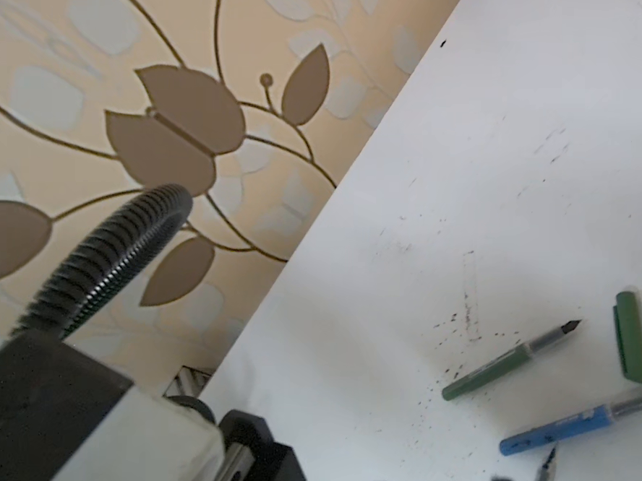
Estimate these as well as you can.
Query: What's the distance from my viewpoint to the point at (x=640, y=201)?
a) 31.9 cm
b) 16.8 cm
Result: a
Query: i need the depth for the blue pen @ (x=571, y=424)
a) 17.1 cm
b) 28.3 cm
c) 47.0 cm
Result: b
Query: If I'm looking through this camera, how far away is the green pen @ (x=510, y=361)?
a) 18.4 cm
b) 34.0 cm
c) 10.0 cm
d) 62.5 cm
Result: b
